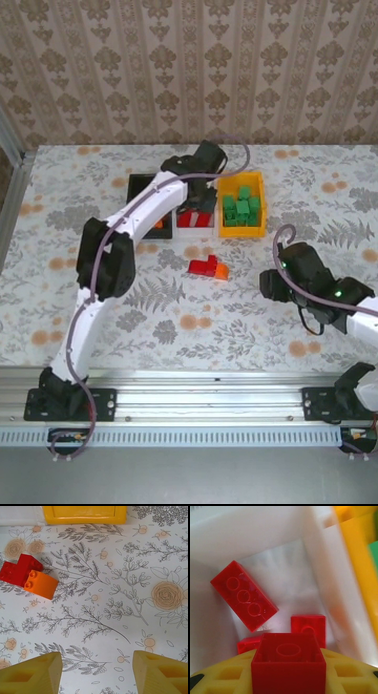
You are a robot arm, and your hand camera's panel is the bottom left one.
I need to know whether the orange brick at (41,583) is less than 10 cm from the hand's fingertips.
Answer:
No.
